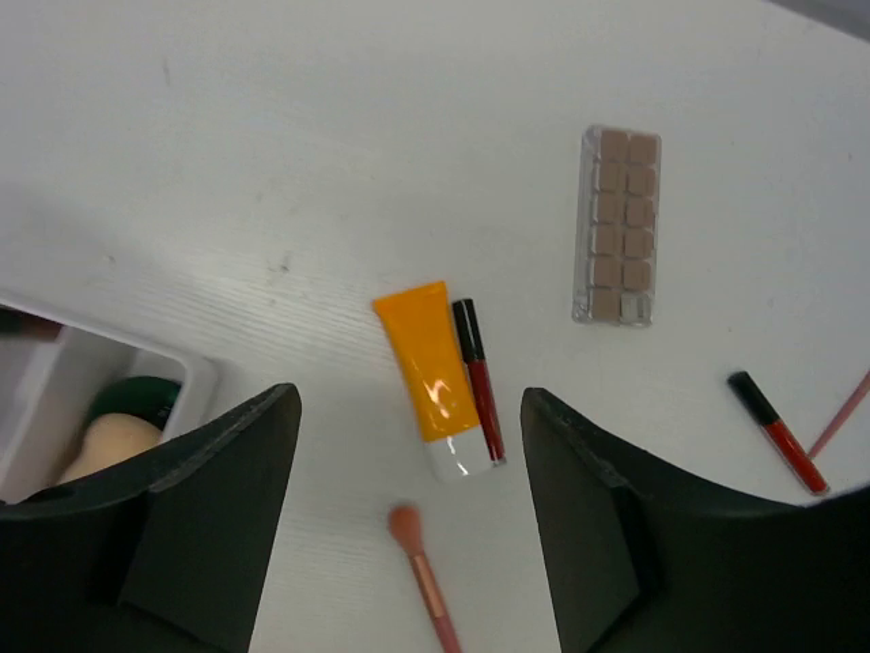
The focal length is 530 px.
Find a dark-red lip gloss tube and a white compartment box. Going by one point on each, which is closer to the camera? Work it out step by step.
Dark-red lip gloss tube: at (464, 309), depth ≈ 31.9 cm
White compartment box: at (49, 380), depth ≈ 20.9 cm
Comparison: 20.9 < 31.9
Answer: white compartment box
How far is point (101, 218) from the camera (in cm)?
29.6
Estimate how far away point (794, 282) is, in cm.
37.2
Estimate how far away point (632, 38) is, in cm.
35.7
